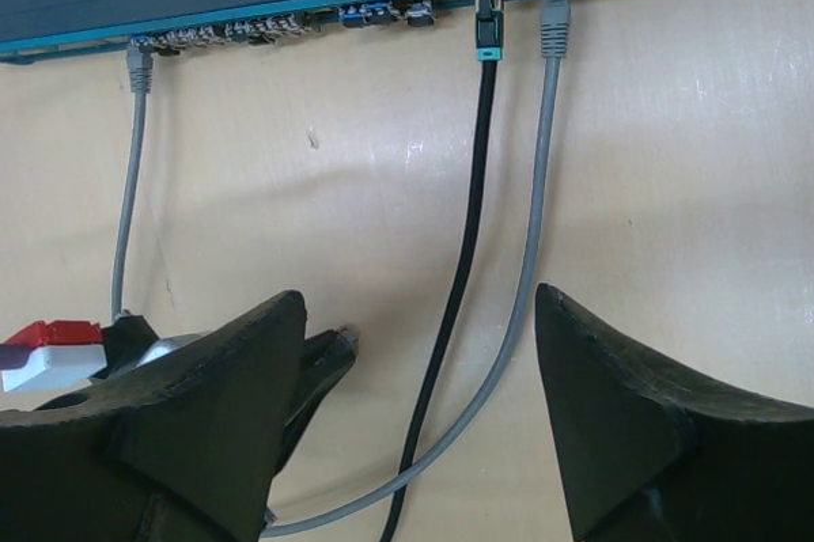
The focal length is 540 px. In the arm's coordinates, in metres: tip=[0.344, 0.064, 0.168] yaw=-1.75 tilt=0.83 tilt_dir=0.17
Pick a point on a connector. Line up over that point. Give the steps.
Connector: pixel (553, 3)
Spot straight below the gripper: (522, 241)
Error right in the picture ≈ 0.018 m
Error up in the picture ≈ 0.110 m
Picture right, in the arm's axes = (cos(yaw), sin(yaw)) = (cos(-1.75), sin(-1.75)) = (-0.178, -0.984)
Picture up, in the arm's axes = (-sin(yaw), cos(yaw)) = (0.984, -0.178)
Move = error right * picture right + error up * picture up = 0.018 * (-0.178, -0.984) + 0.110 * (0.984, -0.178) = (0.105, -0.037) m
Target = tip + move = (0.344, 0.064) + (0.105, -0.037) = (0.449, 0.027) m
Distance to move = sqrt(0.105^2 + (-0.037)^2) = 0.111 m
Already lined up (within 0.02 m)? 0.111 >= 0.02, so no
